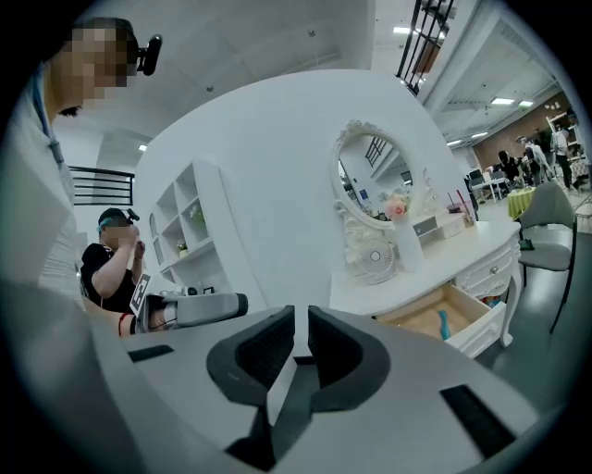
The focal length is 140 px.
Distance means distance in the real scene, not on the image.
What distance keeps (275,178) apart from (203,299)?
3.039 ft

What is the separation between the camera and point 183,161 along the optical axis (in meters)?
1.138

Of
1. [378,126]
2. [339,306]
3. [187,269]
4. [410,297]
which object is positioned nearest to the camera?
[410,297]

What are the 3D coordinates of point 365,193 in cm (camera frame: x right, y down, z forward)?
(42.1, -26.8, 78.7)

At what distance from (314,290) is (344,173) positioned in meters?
0.786

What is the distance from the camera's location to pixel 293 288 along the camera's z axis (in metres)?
0.953

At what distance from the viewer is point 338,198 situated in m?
0.792

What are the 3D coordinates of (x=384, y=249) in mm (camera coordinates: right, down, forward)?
(352, 48, 511)

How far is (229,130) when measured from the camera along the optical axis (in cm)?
97.1

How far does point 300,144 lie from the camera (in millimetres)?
842

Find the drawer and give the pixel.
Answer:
(444, 316)

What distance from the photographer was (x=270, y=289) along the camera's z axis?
99.7 centimetres

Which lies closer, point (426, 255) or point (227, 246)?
point (426, 255)

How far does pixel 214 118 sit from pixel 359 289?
72.38 inches

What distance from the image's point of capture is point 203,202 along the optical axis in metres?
0.800

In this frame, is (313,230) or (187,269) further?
(187,269)

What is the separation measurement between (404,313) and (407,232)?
1.029ft

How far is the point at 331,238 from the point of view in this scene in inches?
33.64
